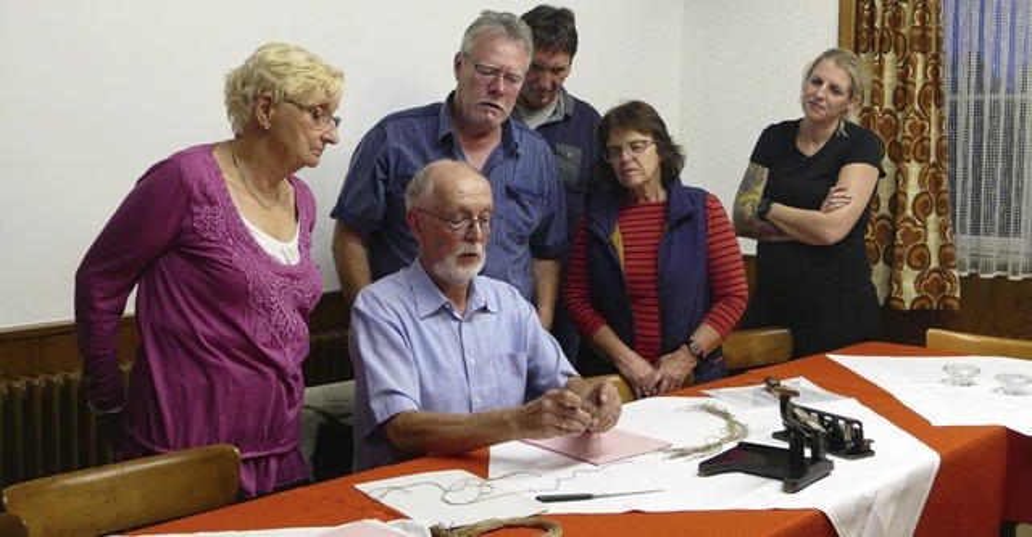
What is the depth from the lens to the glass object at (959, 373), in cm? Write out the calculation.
Edge pixels: (943, 369), (981, 371)
Actual size across the line of sight ≈ 9.7 cm
Size in the image = sqrt((981 - 943)^2 + (371 - 369)^2) = 38 px
Focal length ≈ 1040 px
Depth = focal length * actual size / size in the image = 1040 * 9.7 / 38 = 265.5 cm
